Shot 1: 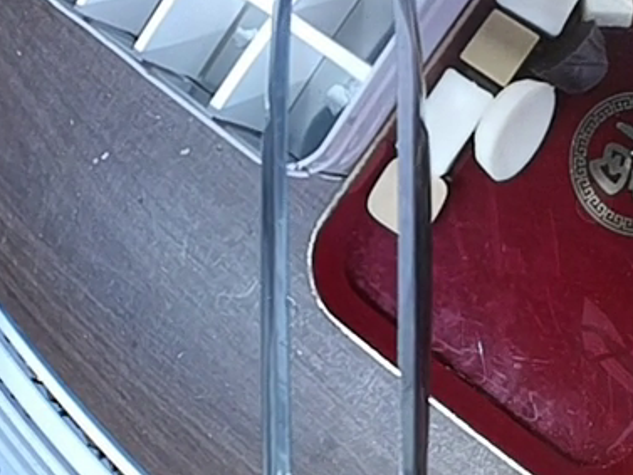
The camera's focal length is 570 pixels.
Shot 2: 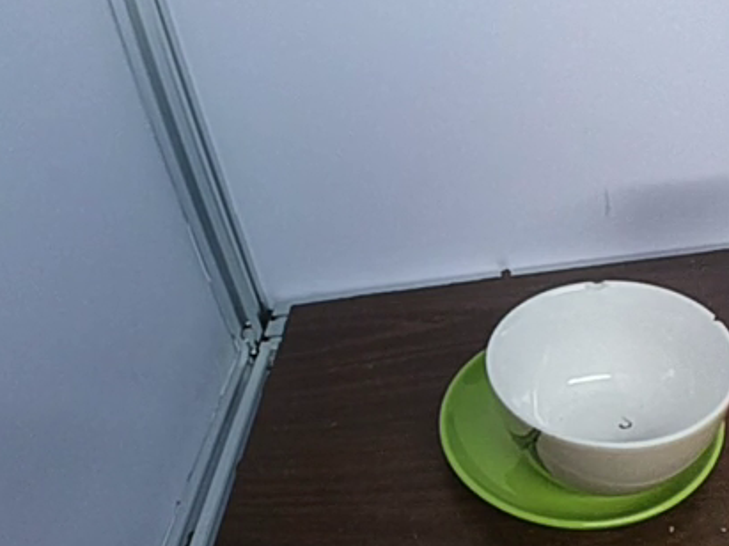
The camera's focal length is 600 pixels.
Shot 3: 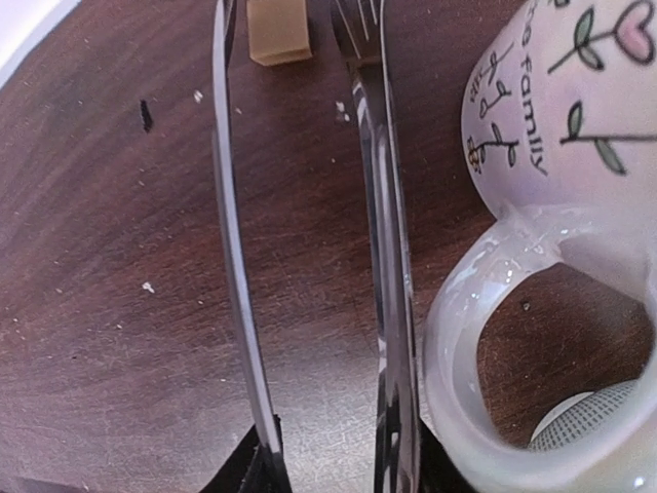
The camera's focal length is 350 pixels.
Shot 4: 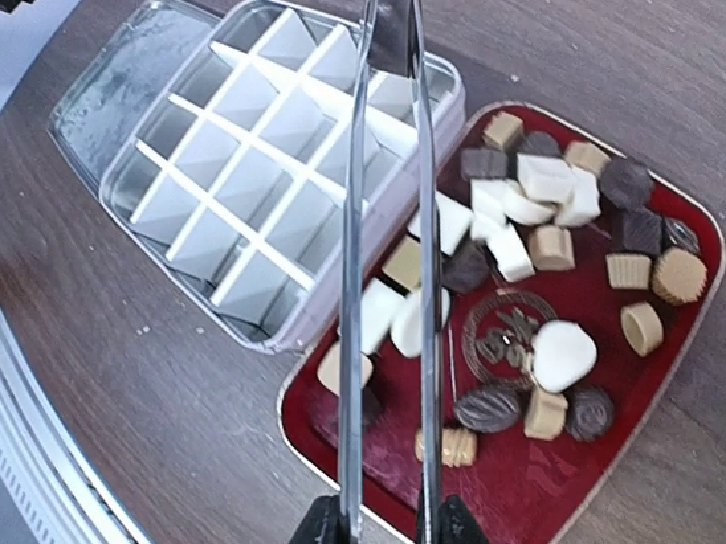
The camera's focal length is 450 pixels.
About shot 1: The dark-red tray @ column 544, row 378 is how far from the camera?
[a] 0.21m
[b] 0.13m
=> a
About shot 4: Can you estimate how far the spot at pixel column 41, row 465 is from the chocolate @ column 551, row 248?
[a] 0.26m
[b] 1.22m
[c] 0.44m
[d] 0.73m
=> c
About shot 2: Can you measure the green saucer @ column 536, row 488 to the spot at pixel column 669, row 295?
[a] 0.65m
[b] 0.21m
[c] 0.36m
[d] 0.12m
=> d
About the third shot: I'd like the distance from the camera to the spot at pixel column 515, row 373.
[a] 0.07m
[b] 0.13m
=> b
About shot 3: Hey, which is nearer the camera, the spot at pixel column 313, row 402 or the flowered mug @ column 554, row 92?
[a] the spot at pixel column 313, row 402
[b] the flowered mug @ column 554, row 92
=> b
